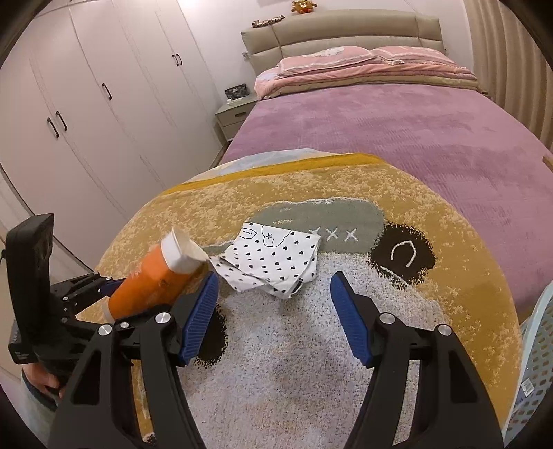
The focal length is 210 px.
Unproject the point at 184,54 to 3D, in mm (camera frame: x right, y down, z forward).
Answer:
(-851, -1563, 1344)

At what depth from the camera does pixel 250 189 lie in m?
0.254

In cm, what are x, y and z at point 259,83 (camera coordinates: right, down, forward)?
(-12.6, -100.3, 126.2)

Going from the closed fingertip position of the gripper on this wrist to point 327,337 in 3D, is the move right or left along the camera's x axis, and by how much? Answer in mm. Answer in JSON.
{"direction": "right", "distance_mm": 33}

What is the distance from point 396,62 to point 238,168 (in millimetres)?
1411

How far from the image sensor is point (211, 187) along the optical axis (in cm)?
28.7

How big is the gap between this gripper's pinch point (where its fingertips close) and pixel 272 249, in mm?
55

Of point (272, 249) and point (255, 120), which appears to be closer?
point (272, 249)

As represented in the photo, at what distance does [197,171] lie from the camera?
1.640 meters

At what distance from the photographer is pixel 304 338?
0.132m

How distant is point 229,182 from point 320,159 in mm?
123

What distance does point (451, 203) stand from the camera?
362 millimetres

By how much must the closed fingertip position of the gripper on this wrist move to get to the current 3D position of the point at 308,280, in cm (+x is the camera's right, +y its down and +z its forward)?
(2.3, 0.6, 3.0)

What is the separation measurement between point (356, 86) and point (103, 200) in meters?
1.561

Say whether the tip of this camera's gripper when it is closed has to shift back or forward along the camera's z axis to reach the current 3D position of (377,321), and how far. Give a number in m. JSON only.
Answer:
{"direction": "back", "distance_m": 0.059}

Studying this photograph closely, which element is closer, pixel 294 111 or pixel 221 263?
pixel 221 263

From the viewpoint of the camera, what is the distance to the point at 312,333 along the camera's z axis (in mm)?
133

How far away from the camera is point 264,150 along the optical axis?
73.7 cm

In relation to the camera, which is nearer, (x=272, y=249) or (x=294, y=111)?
(x=272, y=249)

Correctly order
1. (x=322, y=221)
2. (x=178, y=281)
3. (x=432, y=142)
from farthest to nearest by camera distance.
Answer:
(x=432, y=142) → (x=322, y=221) → (x=178, y=281)

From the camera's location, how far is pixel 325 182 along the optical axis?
0.219 meters

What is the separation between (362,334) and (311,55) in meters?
1.676

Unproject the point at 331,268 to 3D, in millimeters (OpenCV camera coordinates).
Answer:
(43, 35, 160)

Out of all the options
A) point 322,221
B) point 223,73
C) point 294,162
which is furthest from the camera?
point 223,73

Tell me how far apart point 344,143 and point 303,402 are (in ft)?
2.219

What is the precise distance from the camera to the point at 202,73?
1.653m

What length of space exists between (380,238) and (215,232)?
0.167 metres
